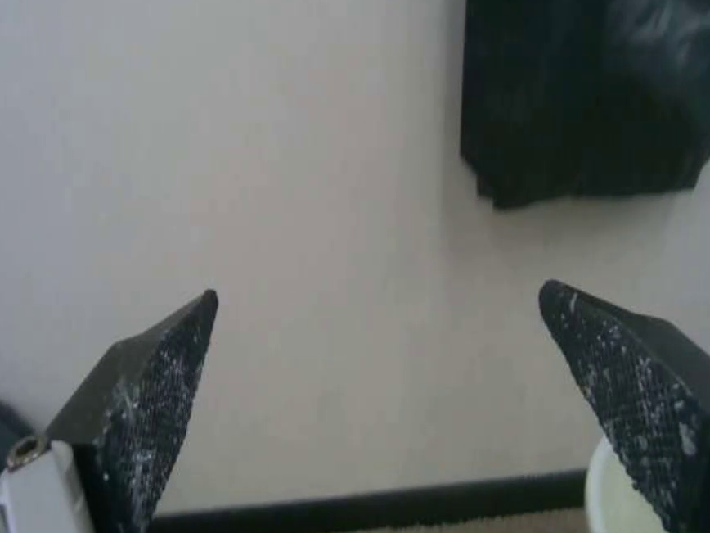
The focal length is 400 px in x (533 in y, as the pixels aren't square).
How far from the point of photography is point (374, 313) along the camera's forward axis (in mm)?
566

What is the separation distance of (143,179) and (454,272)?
416 mm

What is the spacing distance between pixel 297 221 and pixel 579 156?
0.341 m

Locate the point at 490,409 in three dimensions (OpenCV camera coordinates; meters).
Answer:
(0.209, 0.165, 0.624)

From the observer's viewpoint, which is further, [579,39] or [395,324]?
[395,324]

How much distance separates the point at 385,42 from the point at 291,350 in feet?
1.102

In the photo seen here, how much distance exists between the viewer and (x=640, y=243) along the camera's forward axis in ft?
1.774

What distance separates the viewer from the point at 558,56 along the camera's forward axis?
415 mm

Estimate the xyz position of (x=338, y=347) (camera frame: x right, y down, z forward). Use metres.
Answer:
(-0.024, 0.088, 0.583)

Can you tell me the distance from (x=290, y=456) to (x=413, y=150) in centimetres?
40.8

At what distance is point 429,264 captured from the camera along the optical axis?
1.783ft

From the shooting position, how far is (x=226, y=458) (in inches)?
25.41

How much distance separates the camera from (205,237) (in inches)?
20.70

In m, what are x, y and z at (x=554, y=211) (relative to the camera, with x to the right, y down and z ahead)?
(0.261, -0.054, 0.525)

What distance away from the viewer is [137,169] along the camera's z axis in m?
0.496

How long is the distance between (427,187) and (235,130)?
24.3 cm

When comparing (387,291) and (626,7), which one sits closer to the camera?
(626,7)

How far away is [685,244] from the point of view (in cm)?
54.2

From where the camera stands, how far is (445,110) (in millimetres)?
480

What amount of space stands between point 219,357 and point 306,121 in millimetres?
289
